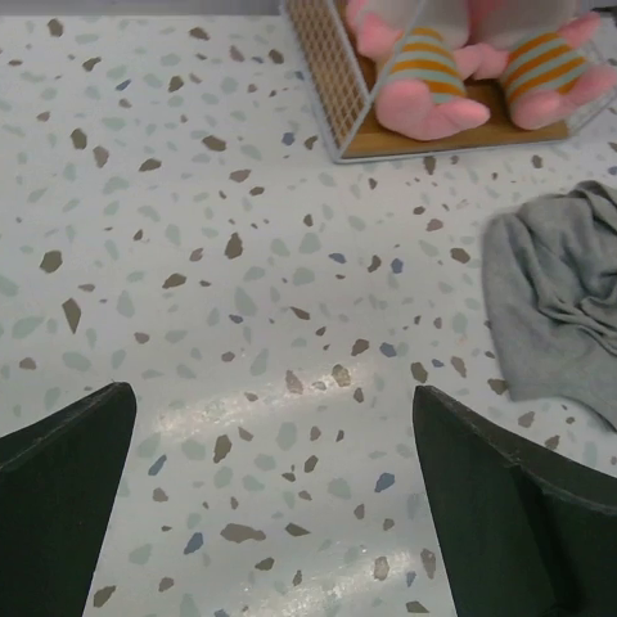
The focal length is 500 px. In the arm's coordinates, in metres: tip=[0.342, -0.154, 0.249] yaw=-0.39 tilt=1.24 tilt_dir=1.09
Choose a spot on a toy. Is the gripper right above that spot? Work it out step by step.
Toy: at (422, 103)
Where the gripper would land: (203, 467)
Error right in the picture ≈ 0.160 m
Error up in the picture ≈ 0.299 m
Picture right, in the arm's axes = (cos(yaw), sin(yaw)) = (cos(-0.39), sin(-0.39)) = (0.925, -0.380)
Picture up, in the arm's axes = (-sin(yaw), cos(yaw)) = (0.380, 0.925)
Move = error right * picture right + error up * picture up = 0.160 * (0.925, -0.380) + 0.299 * (0.380, 0.925) = (0.262, 0.216) m
Target = tip + move = (0.342, -0.154) + (0.262, 0.216) = (0.604, 0.062) m
Distance to move = sqrt(0.262^2 + 0.216^2) = 0.340 m
Lined up (within 0.02 m)? 0.340 >= 0.02, so no
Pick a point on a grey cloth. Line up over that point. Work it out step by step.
Grey cloth: at (579, 266)
Where the gripper would land: (203, 467)
Error right in the picture ≈ 0.332 m
Error up in the picture ≈ 0.183 m
Picture right, in the arm's axes = (cos(yaw), sin(yaw)) = (cos(-0.39), sin(-0.39)) = (0.925, -0.380)
Picture up, in the arm's axes = (-sin(yaw), cos(yaw)) = (0.380, 0.925)
Move = error right * picture right + error up * picture up = 0.332 * (0.925, -0.380) + 0.183 * (0.380, 0.925) = (0.377, 0.043) m
Target = tip + move = (0.342, -0.154) + (0.377, 0.043) = (0.719, -0.111) m
Distance to move = sqrt(0.377^2 + 0.043^2) = 0.379 m
Already lined up (within 0.02 m)? 0.379 >= 0.02, so no
